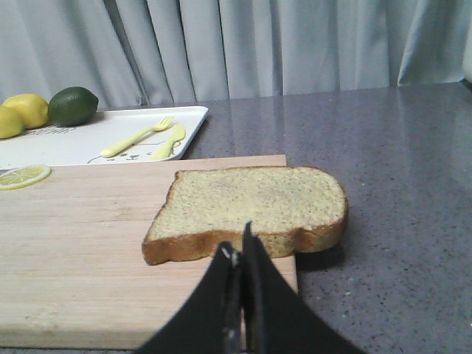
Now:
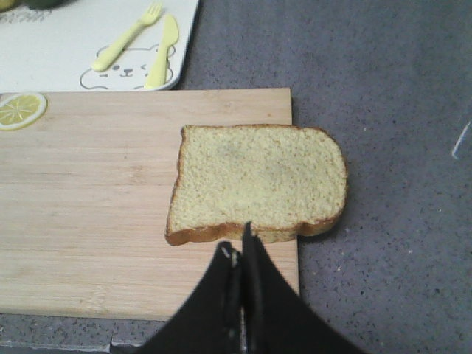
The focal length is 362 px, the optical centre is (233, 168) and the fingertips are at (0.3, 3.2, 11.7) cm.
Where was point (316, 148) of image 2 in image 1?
[310, 179]
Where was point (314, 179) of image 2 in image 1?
[310, 198]
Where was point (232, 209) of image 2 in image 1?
[220, 220]
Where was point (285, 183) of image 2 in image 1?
[278, 201]
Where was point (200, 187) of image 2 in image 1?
[187, 208]
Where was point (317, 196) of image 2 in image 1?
[314, 209]
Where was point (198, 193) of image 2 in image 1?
[184, 212]
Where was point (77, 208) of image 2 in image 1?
[52, 239]
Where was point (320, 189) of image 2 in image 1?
[317, 205]
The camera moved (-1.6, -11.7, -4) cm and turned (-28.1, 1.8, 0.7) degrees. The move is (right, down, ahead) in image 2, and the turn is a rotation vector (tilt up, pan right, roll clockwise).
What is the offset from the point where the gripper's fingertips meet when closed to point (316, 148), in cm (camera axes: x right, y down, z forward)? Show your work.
Same point in image 1: (310, 179)
Lens distortion: small
With the camera's turn undone = (310, 179) rotated by (28.1, -1.8, -0.7) degrees = (305, -12)
Parallax in y = -12 - 148 = -160 px
Pixels from centre = -12 - 168 = -180 px
Depth = (focal length * move down - pixels from centre * move ahead) / parallax = (362 * (-11.7) - (-180) * (-4)) / (-160) = (-4235.4 - 720) / (-160) = -4955.4 / (-160) = 31.0 cm
Right of the camera = (x - centre x) * depth / focal length = (316 - 233) * 31.0 / 362 = 7.1 cm
Down from the camera = (y - centre y) * depth / focal length = (148 - 168) * 31.0 / 362 = -1.7 cm
From the fingertips = (right, down, depth) - fingertips = (7.1, -1.7, 31.0) - (0.3, 3.2, 11.7) = (6.8, -4.9, 19.3) cm
Between the fingers? no
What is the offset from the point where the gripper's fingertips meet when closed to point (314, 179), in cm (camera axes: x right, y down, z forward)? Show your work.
Same point in image 1: (310, 198)
Lens distortion: small
With the camera's turn undone = (310, 198) rotated by (28.1, -1.8, -0.7) degrees = (303, 11)
Parallax in y = 11 - 179 = -168 px
Pixels from centre = 11 - 168 = -157 px
Depth = (focal length * move down - pixels from centre * move ahead) / parallax = (362 * (-11.7) - (-157) * (-4)) / (-168) = (-4235.4 - 628) / (-168) = -4863.4 / (-168) = 28.9 cm
Right of the camera = (x - centre x) * depth / focal length = (314 - 233) * 28.9 / 362 = 6.5 cm
Down from the camera = (y - centre y) * depth / focal length = (179 - 168) * 28.9 / 362 = 0.9 cm
From the fingertips = (right, down, depth) - fingertips = (6.5, 0.9, 28.9) - (0.3, 3.2, 11.7) = (6.2, -2.3, 17.2) cm
Between the fingers? no
